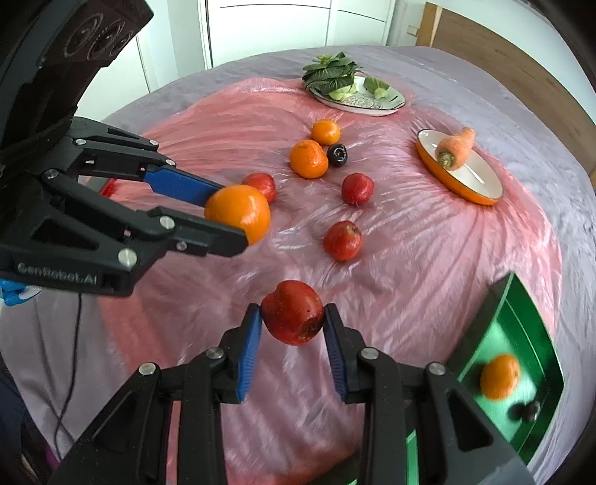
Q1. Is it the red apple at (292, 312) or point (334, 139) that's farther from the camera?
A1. point (334, 139)

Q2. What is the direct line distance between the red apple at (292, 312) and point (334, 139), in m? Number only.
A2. 0.244

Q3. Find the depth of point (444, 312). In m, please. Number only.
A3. 0.160

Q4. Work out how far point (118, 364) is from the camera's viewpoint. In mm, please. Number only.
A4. 137

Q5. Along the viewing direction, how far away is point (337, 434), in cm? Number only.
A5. 12.1

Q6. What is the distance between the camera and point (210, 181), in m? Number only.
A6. 0.137

